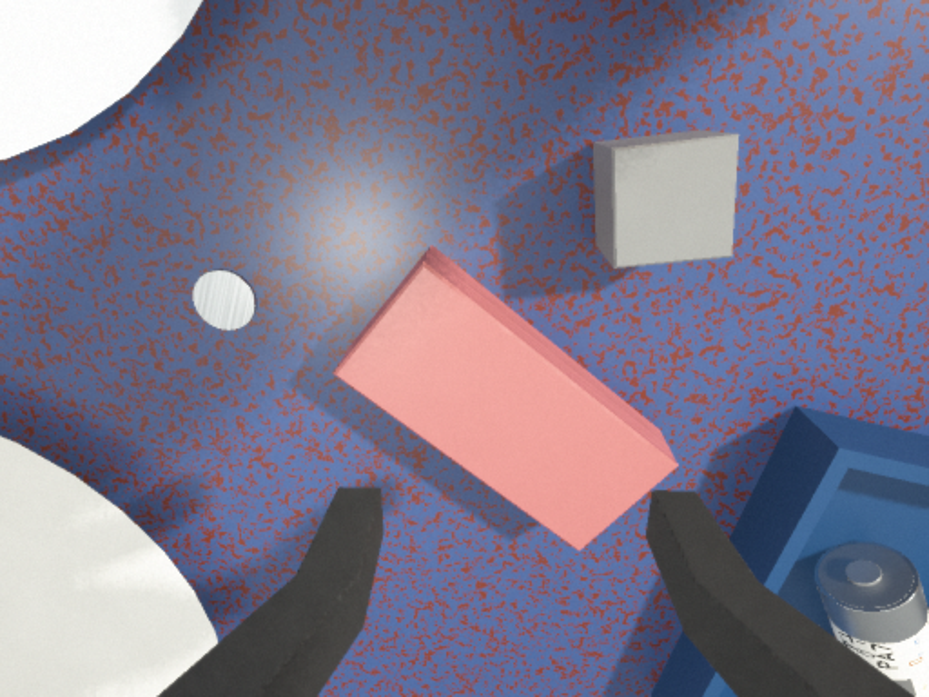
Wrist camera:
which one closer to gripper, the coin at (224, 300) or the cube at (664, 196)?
The cube.
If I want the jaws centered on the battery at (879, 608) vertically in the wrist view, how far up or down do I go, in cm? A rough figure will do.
Down: 8 cm.
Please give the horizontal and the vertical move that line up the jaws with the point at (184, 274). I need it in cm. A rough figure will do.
Left: 11 cm / up: 3 cm.
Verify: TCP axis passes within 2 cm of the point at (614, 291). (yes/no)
No.
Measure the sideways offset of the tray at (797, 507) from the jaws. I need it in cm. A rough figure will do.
Right: 10 cm.
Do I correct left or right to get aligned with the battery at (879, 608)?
Right.
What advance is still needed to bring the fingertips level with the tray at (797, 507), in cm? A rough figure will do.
6 cm.
